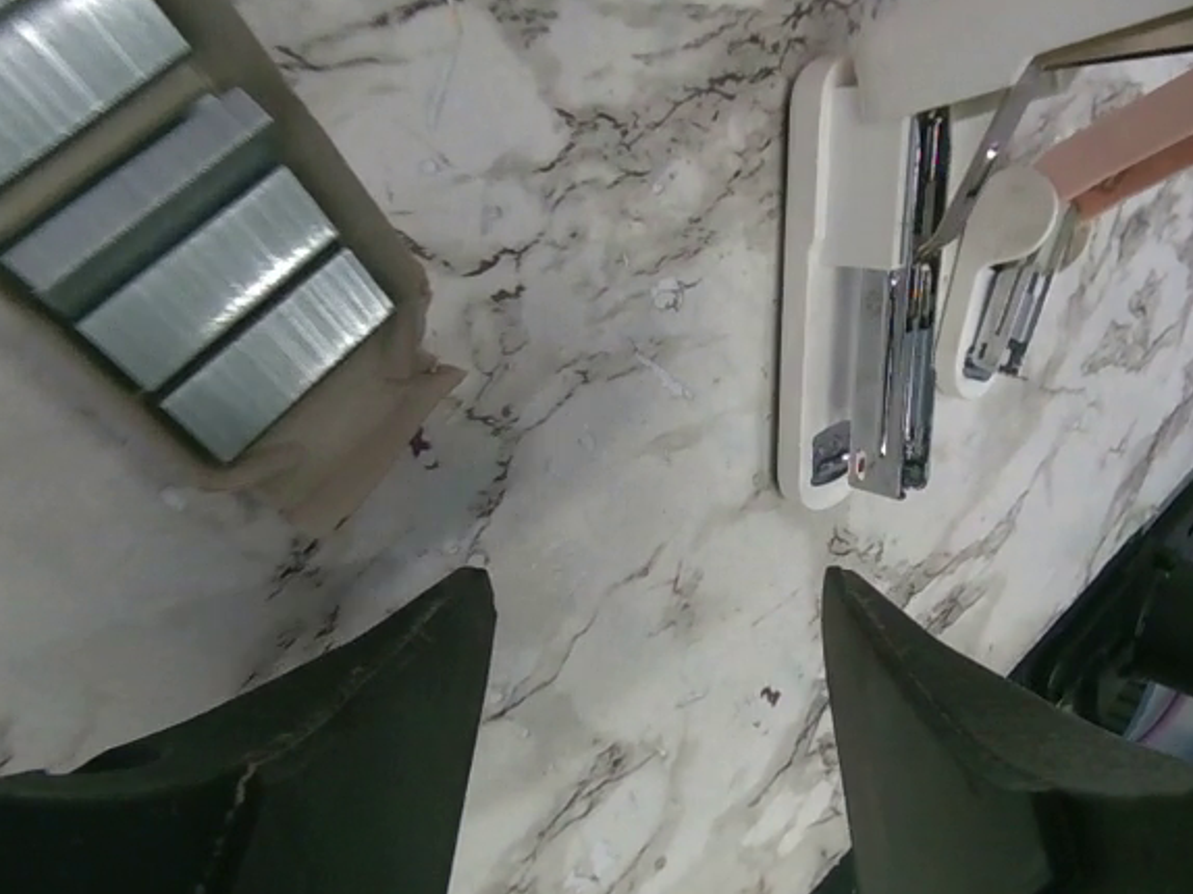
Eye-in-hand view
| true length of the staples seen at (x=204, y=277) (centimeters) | 3 |
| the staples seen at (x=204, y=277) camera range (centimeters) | 12 |
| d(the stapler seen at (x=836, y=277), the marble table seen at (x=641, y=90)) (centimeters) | 6 |
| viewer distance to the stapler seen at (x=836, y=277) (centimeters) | 21 |
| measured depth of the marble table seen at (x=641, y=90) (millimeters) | 170 |
